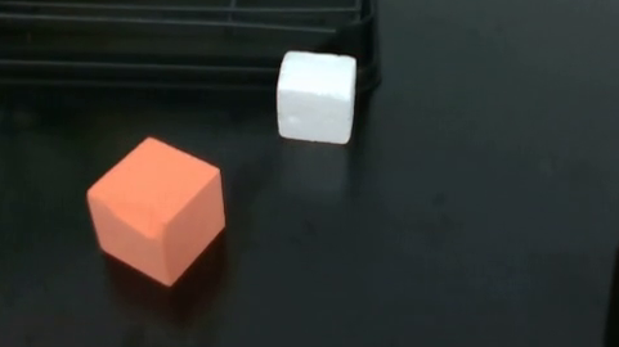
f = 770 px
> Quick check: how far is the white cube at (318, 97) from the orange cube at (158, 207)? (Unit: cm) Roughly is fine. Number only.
8
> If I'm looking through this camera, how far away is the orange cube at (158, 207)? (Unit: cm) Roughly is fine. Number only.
26
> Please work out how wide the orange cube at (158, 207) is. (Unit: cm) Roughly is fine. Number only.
4
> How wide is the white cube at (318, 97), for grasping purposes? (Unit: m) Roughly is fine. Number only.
0.03
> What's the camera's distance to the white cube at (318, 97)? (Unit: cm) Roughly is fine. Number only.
32
